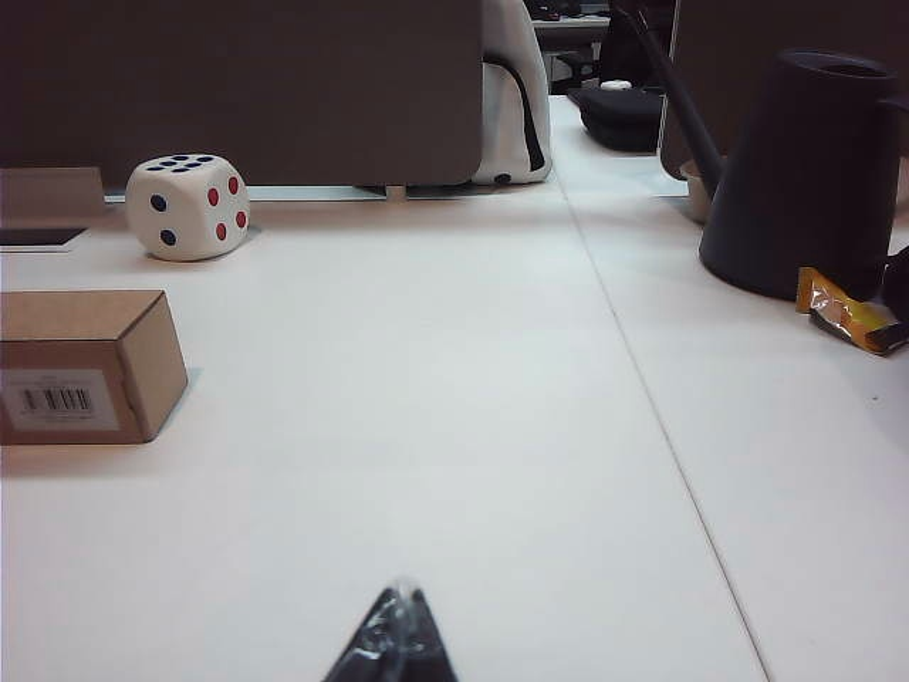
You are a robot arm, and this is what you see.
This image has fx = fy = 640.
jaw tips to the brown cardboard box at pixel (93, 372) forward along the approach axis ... 22.0 centimeters
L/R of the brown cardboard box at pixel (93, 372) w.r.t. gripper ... Left
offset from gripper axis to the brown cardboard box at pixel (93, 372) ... 19.3 centimeters to the left and 11.5 centimeters down
